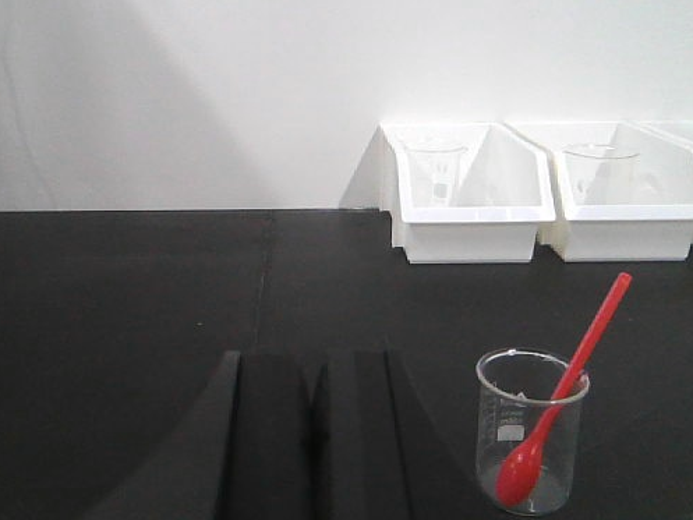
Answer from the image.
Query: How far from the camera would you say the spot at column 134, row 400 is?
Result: 18.6 inches.
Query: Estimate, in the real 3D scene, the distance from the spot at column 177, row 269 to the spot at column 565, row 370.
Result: 16.7 inches.
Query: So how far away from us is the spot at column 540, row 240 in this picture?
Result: 30.2 inches.
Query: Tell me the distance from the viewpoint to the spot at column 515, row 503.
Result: 14.8 inches.
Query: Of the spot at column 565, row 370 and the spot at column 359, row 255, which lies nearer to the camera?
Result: The spot at column 565, row 370.
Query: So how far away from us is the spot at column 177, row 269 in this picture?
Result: 27.4 inches.
